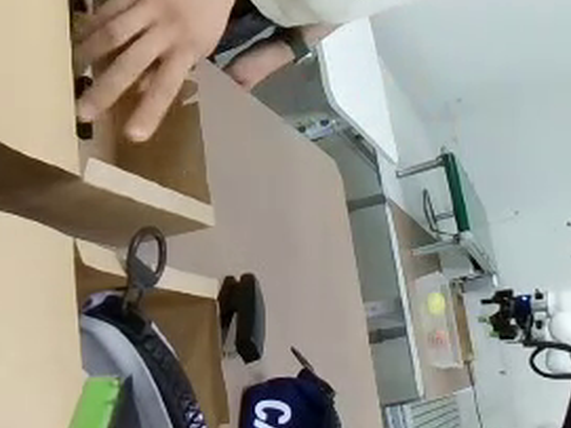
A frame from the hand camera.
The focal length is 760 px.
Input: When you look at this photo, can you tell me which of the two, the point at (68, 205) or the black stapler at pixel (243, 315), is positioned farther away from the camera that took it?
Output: black stapler at pixel (243, 315)
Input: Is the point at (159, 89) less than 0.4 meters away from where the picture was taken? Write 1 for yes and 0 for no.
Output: 0
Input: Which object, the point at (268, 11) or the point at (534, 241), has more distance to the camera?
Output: point at (534, 241)
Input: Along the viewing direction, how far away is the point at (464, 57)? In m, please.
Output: 3.641
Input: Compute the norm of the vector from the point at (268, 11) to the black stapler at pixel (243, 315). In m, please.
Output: 0.437
